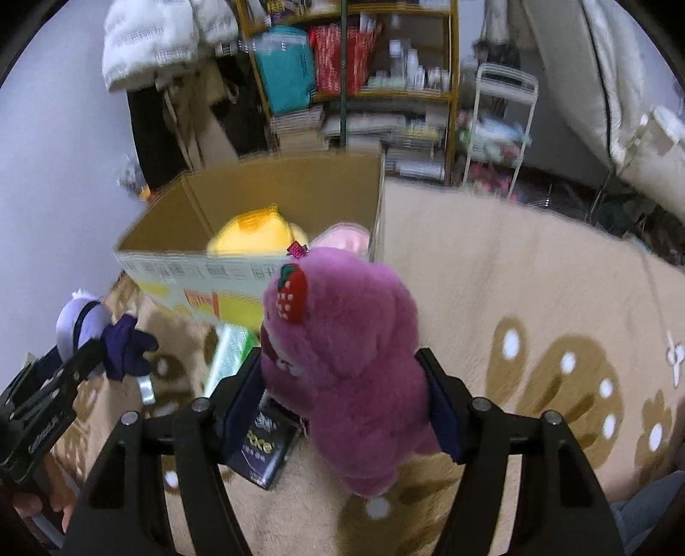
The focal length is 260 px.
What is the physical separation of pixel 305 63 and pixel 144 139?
24.29 inches

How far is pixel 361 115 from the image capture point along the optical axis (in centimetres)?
83.9

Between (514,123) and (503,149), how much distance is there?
24.6 cm

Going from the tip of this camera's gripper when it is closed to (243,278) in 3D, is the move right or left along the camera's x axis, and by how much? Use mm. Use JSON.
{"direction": "left", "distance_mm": 68}

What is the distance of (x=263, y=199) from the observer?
282 millimetres

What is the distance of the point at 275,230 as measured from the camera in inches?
10.47

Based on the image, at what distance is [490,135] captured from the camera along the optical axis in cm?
62.1

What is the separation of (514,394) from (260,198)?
0.329m

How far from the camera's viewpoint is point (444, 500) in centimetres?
14.2

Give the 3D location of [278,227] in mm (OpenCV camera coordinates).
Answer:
(-66, -60, 269)

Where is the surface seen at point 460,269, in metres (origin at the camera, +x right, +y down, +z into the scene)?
(0.128, -0.015, 0.263)

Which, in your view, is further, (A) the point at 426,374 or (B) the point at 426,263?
(B) the point at 426,263

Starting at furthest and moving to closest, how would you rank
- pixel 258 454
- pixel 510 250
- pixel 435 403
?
1. pixel 510 250
2. pixel 258 454
3. pixel 435 403

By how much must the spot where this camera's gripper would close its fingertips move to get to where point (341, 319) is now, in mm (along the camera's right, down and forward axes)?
(-1, -25, -47)

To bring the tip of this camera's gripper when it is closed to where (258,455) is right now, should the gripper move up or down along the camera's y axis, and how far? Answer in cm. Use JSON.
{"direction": "down", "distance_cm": 9.7}

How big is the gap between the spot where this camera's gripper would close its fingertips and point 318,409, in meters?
0.041

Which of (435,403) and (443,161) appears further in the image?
(443,161)

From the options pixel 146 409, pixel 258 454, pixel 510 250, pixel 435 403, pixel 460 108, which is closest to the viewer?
pixel 435 403

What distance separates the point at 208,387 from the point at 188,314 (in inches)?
4.39

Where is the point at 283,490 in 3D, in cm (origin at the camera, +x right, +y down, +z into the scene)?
(-4.7, 16.7, 16.1)

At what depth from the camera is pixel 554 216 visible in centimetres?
30.5

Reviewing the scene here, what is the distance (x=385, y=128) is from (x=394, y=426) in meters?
0.984

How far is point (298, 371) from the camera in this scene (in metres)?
0.092

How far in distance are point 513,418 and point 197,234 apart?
1.204 feet

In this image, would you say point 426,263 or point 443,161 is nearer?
point 426,263

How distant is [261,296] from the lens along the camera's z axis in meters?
0.185

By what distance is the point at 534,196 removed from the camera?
2.993 ft
